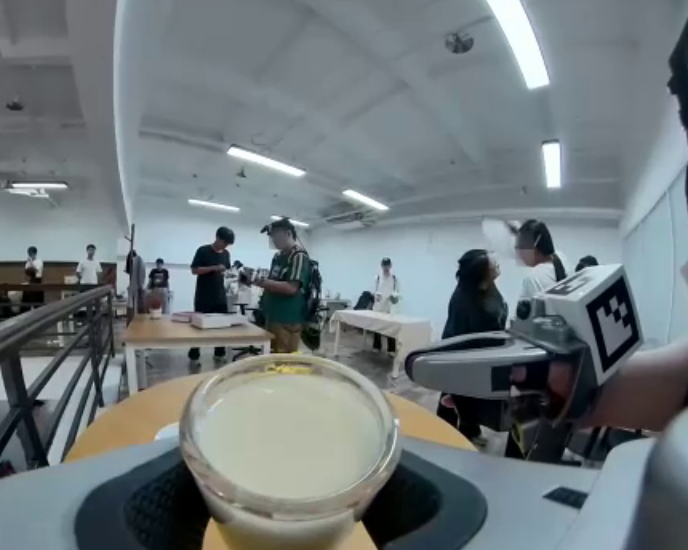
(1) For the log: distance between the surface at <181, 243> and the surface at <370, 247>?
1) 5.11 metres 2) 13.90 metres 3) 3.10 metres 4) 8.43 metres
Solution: 1
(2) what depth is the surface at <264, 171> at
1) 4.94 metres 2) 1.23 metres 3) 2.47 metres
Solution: 1
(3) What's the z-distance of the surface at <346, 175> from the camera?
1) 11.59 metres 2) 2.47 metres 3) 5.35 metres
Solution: 3
